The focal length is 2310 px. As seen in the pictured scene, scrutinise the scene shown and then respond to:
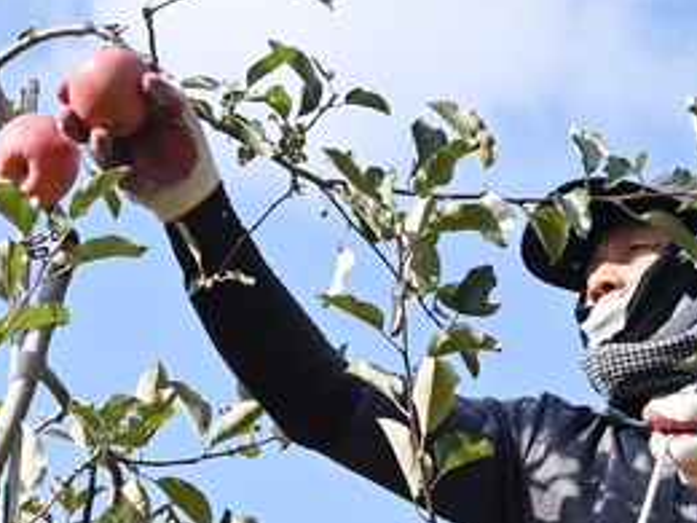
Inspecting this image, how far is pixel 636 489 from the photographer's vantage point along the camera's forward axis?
293 centimetres

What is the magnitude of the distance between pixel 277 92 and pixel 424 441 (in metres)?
0.45

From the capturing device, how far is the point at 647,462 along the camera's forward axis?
9.66 ft

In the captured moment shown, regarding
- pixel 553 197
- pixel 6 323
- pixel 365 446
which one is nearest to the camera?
pixel 6 323

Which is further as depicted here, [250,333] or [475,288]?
[250,333]

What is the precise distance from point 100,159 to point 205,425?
32 centimetres

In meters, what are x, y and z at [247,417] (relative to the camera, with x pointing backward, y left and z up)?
(-2.66, 0.12, -0.18)

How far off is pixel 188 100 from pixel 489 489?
2.30 feet

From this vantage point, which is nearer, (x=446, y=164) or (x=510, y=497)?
(x=446, y=164)

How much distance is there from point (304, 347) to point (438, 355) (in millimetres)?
647

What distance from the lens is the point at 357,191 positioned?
7.68 ft

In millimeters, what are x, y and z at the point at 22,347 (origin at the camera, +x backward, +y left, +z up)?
(-2497, 352, -93)

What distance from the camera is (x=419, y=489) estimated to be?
2337 mm

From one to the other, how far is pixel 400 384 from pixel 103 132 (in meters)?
0.48

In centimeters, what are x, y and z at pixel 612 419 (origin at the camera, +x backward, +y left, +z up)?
(-308, -35, -21)

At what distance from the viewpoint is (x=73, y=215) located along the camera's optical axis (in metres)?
2.20

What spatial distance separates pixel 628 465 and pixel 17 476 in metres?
0.93

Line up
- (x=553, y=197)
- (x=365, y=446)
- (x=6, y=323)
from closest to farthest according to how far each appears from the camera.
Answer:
(x=6, y=323) → (x=553, y=197) → (x=365, y=446)

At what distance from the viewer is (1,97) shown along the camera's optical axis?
2.65m

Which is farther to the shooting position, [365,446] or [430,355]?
[365,446]

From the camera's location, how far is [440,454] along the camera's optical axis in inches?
98.9

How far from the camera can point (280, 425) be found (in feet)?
9.35

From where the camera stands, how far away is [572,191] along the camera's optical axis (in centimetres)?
251
